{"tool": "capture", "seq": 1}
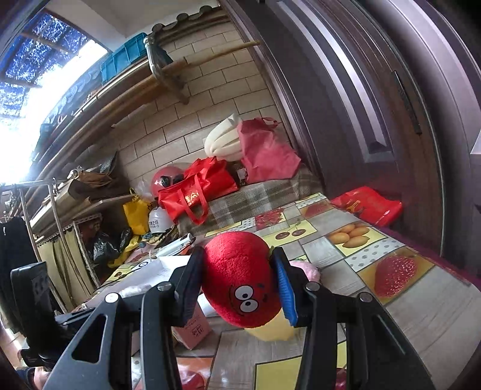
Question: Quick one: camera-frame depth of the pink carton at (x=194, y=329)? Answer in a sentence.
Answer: Relative to the camera, the pink carton at (x=194, y=329) sits at a depth of 0.202 m.

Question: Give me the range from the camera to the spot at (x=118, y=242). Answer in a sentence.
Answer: The spot at (x=118, y=242) is at a depth of 1.025 m.

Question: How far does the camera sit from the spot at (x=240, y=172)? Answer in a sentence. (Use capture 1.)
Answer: As far as I can tell, the spot at (x=240, y=172) is 1.030 m from the camera.

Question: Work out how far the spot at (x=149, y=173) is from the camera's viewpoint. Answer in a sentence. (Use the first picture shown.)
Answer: The depth of the spot at (x=149, y=173) is 1.244 m.

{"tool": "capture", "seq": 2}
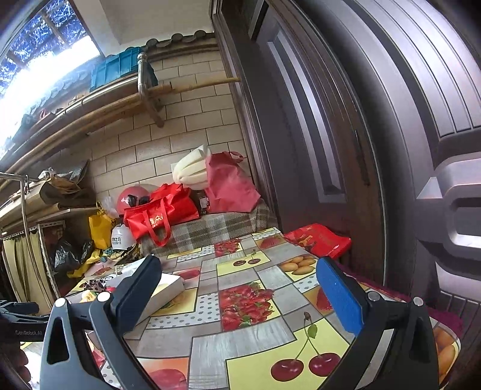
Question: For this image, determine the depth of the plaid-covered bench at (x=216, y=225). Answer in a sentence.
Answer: The depth of the plaid-covered bench at (x=216, y=225) is 0.919 m.

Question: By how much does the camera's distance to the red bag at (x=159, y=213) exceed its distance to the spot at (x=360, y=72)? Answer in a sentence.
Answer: Depth-wise, the red bag at (x=159, y=213) exceeds the spot at (x=360, y=72) by 0.567 m.

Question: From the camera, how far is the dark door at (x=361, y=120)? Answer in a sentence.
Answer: From where the picture was taken, the dark door at (x=361, y=120) is about 0.356 m away.

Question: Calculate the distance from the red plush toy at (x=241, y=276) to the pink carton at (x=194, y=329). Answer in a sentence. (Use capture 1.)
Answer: The Euclidean distance from the red plush toy at (x=241, y=276) to the pink carton at (x=194, y=329) measures 0.182 m.

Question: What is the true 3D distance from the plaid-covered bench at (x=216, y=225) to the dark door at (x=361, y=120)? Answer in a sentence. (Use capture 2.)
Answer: Going straight from the plaid-covered bench at (x=216, y=225) to the dark door at (x=361, y=120) covers 0.771 m.

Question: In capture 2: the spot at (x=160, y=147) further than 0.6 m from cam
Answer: yes

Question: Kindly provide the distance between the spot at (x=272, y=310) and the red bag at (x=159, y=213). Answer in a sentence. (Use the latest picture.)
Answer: The 3D distance between the spot at (x=272, y=310) and the red bag at (x=159, y=213) comes to 0.760 m.

